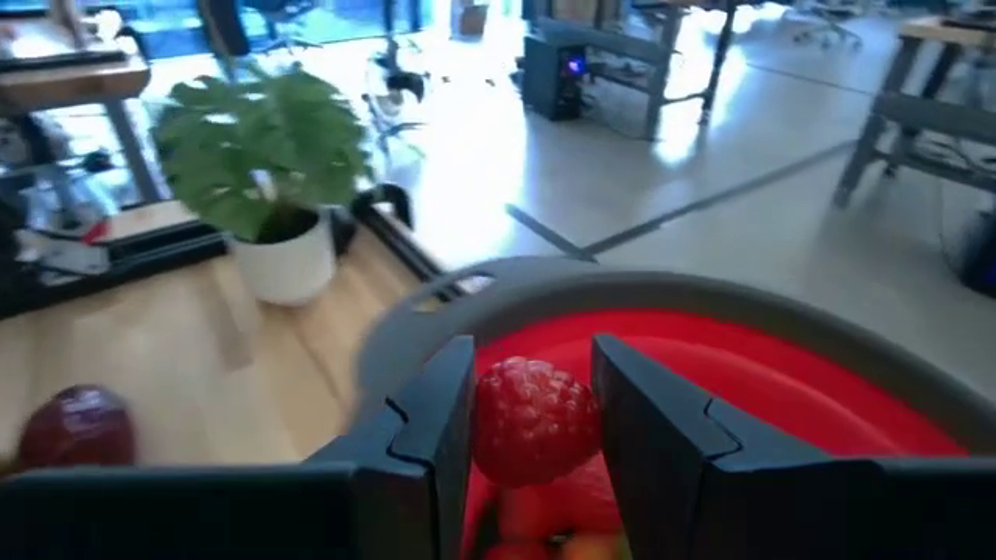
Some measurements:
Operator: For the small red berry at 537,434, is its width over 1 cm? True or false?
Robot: true
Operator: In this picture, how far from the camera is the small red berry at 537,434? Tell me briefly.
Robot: The range from the camera to the small red berry at 537,434 is 8.8 cm.
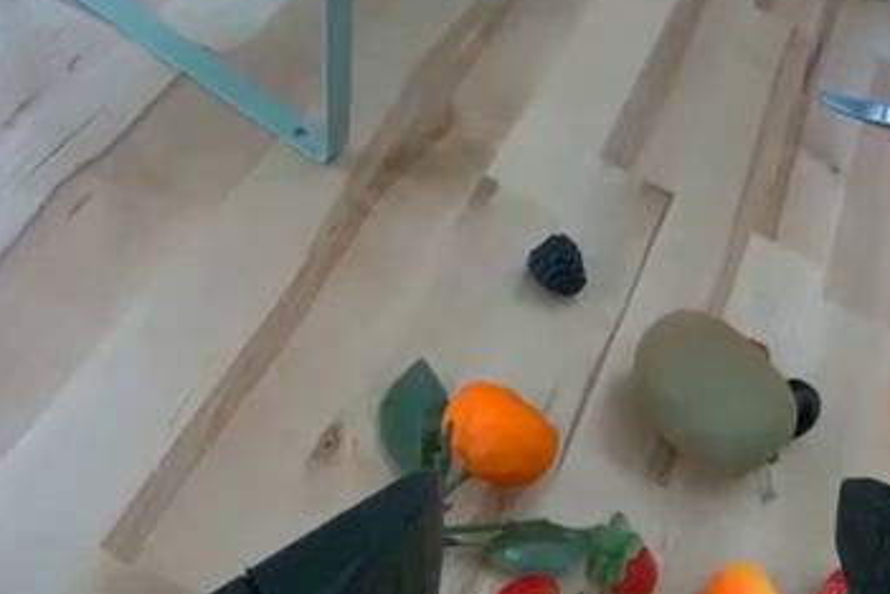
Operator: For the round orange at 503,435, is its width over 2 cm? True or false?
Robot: true
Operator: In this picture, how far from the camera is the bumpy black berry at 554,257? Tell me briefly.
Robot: The range from the camera to the bumpy black berry at 554,257 is 35.6 cm.
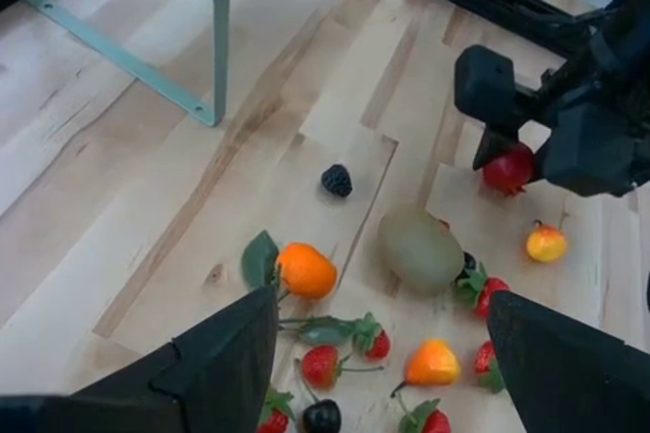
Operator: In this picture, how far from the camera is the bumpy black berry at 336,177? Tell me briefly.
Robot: The range from the camera to the bumpy black berry at 336,177 is 35.7 cm.
